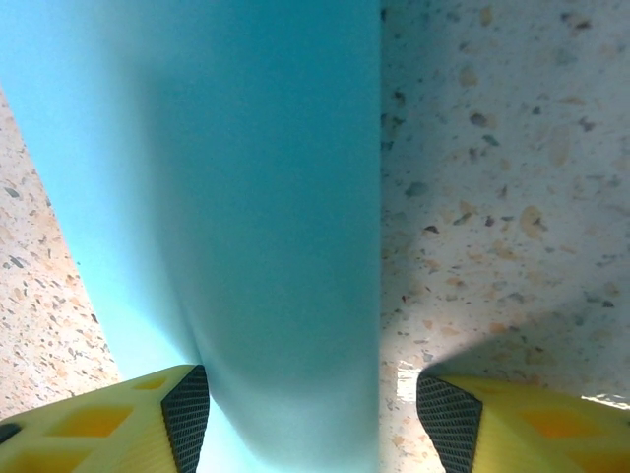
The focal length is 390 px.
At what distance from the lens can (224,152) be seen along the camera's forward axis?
76 mm

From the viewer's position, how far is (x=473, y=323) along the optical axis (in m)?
0.08

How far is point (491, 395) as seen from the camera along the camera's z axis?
7.1 cm

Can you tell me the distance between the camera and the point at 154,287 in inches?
4.02

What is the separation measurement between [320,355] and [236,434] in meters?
0.05

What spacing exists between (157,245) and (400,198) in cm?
6.0

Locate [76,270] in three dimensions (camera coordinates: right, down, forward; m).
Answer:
(-0.070, 0.009, 0.111)

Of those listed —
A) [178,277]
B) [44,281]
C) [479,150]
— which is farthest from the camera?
[44,281]

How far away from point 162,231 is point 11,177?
47 mm

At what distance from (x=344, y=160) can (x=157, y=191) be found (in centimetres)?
4.4

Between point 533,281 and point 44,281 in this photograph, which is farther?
point 44,281

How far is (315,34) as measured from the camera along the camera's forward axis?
0.200 feet

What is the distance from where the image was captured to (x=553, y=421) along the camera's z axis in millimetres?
67

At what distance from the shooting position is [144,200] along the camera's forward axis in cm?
8.9

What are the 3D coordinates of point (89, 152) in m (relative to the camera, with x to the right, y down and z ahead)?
(-0.052, -0.020, 0.087)

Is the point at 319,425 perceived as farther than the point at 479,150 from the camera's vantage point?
Yes

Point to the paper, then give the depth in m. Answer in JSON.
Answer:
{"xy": [246, 197], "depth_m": 0.080}

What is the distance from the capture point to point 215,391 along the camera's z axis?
0.382 feet
